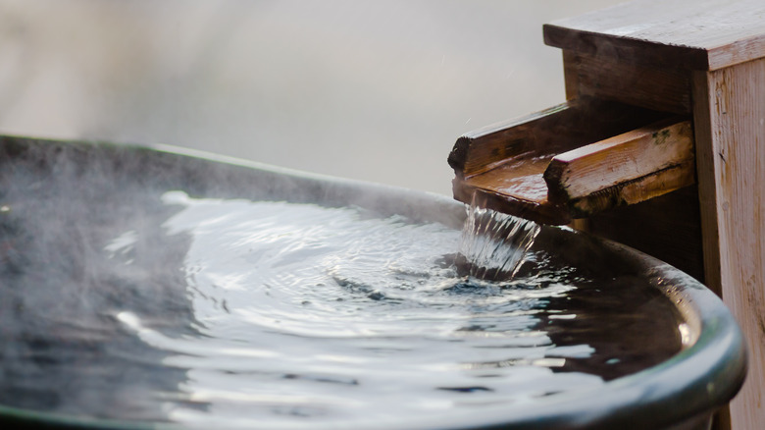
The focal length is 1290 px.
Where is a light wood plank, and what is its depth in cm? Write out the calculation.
Pixel: (623, 161)
Edges: (546, 181), (691, 143)
Size in the image = √((691 − 546)² + (181 − 143)²) = 150 px
True size ≈ 17.0 cm
Distance from the camera = focal length × true size / size in the image = 1290 × 17.0 / 150 = 146.2 cm
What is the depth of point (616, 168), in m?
1.458
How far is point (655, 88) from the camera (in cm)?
156.0
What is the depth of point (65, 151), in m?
2.064
